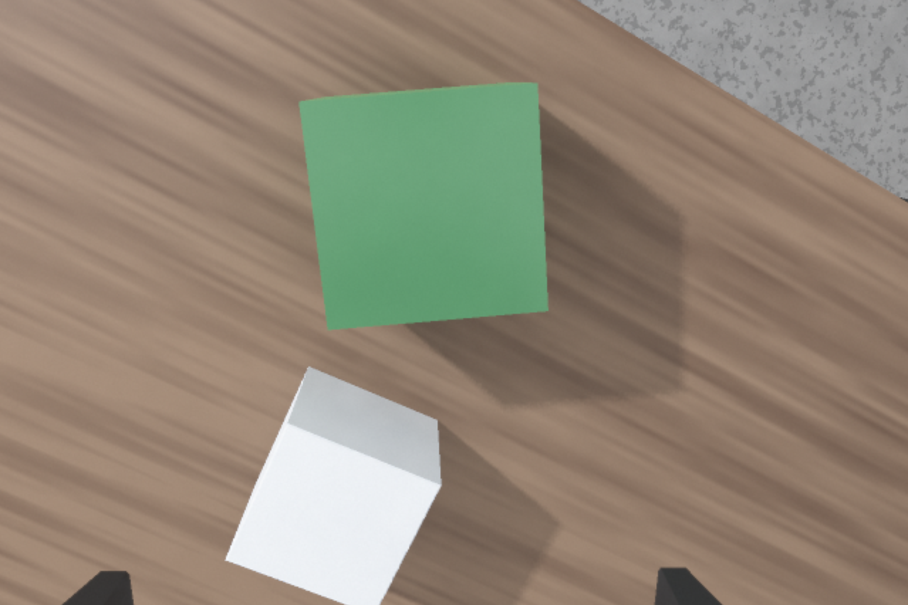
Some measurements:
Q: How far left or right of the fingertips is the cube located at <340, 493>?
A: left by 1.8 cm
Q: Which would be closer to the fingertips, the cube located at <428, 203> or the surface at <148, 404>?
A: the cube located at <428, 203>
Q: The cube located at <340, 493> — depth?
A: roughly 20.7 cm
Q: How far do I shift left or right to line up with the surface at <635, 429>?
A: right by 6.9 cm
